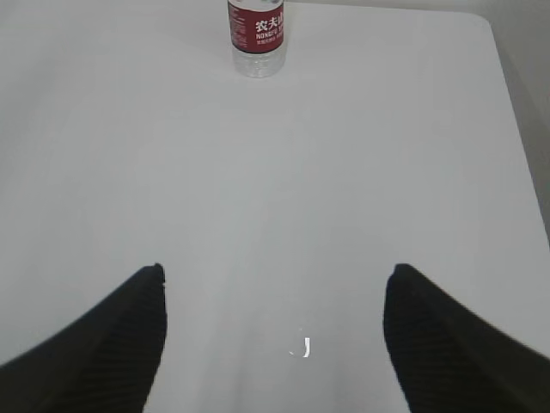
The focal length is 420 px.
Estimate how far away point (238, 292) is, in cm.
35.0
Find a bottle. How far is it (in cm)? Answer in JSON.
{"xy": [256, 21], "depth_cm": 45.7}
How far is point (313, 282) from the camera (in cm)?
35.5
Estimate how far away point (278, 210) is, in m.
0.40
